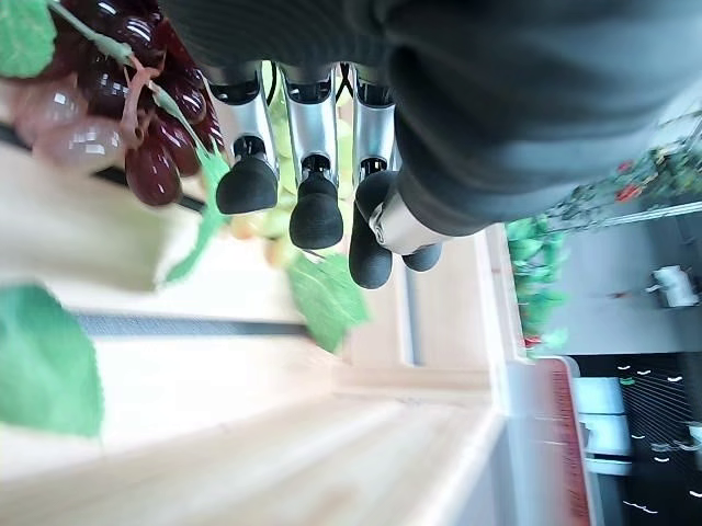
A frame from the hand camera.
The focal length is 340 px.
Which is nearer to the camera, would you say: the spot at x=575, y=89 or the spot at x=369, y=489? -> the spot at x=575, y=89
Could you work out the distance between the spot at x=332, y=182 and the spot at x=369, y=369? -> 18.3 cm
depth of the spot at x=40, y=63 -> 12.9 cm
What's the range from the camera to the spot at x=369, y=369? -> 28.4 cm
